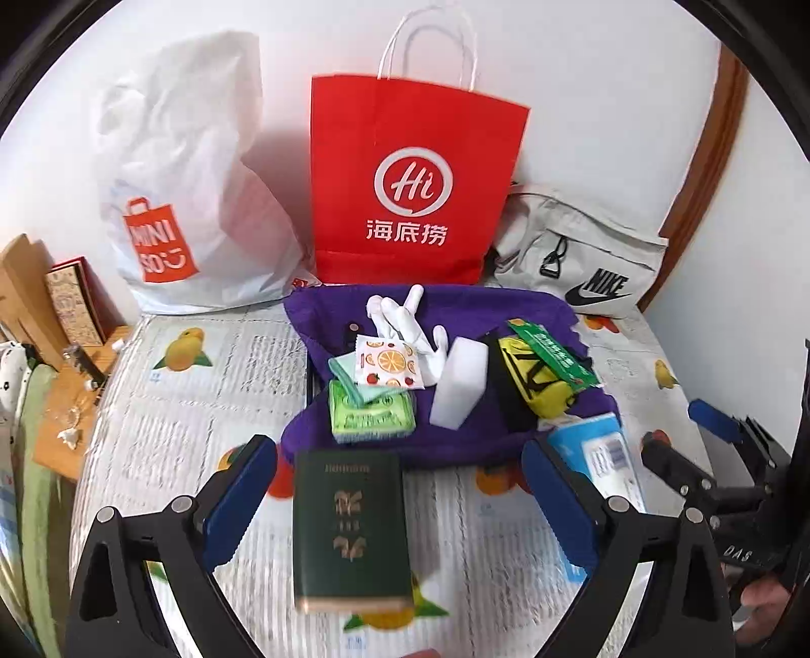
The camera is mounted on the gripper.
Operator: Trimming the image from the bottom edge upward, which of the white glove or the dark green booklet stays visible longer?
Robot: the white glove
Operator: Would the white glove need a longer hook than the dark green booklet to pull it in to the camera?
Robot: yes
